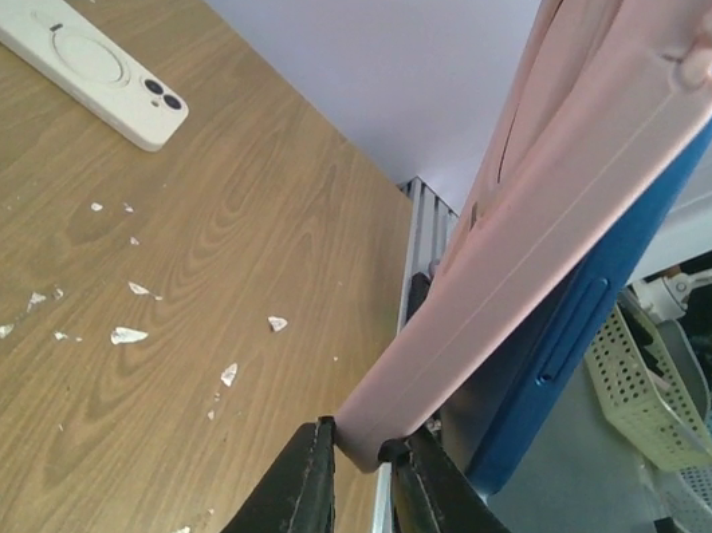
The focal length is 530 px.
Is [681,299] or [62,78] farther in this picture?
[681,299]

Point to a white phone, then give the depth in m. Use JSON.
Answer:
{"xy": [75, 58], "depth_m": 0.377}

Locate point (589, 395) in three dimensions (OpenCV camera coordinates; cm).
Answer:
(35.2, 19.5, 78.9)

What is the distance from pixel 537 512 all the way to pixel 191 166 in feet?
1.518

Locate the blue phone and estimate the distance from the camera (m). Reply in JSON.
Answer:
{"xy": [558, 342], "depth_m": 0.077}

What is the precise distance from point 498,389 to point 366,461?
0.084ft

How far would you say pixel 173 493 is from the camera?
278 millimetres

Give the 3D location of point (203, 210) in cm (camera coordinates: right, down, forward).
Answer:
(-11.8, -4.3, 40.7)

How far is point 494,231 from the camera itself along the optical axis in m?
0.069

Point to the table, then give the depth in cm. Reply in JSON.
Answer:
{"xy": [199, 245], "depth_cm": 38.5}

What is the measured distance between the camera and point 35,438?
0.245m

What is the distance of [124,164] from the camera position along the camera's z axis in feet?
1.228

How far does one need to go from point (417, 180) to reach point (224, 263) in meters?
0.420

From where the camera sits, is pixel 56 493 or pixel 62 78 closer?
pixel 56 493

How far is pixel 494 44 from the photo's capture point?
626mm

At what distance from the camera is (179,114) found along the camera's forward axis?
0.428 meters

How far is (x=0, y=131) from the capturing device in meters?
0.316

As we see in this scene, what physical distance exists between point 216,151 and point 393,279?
224mm

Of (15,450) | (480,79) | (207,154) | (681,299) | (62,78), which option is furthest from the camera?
(681,299)

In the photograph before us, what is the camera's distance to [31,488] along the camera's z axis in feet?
0.769
